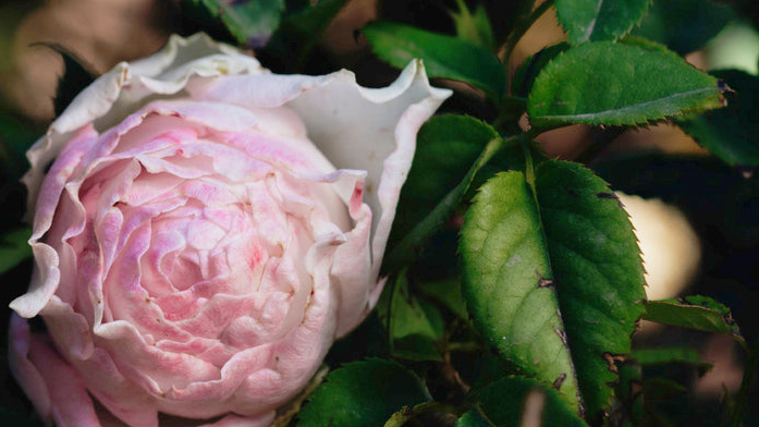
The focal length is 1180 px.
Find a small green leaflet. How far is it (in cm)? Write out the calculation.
Position in the image: (553, 278)
Opposite edges: (521, 173), (592, 413)
Size in the image = √((592 - 521)² + (413 - 173)²) = 250 px
Real size ≈ 4.2 cm
Depth = focal length × real size / size in the image = 1180 × 4.2 / 250 = 19.8 cm
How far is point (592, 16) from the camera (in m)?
0.224
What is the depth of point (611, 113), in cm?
20.4
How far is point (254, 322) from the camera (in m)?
0.197
